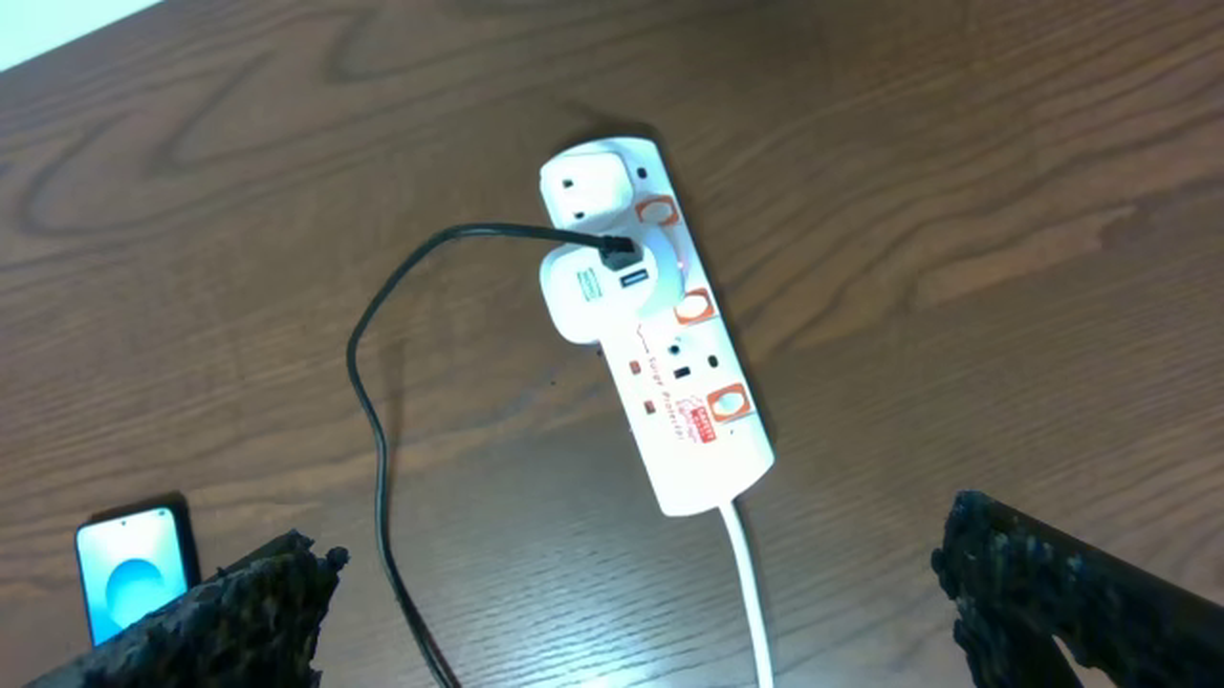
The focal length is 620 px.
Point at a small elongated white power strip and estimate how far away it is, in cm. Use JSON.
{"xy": [635, 304], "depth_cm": 29.8}
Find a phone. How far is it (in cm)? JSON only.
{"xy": [138, 564], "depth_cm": 38.1}
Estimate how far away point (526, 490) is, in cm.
36.0
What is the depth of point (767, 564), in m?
0.339
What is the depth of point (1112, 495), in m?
0.319
